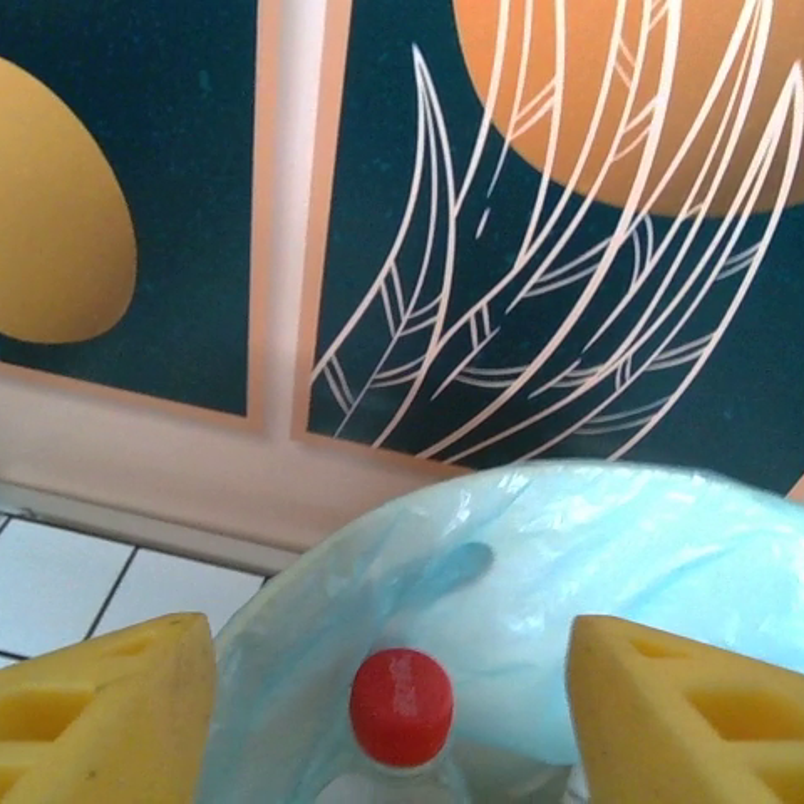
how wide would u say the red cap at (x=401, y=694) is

0.031m.

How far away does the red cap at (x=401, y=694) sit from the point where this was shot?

0.191m.

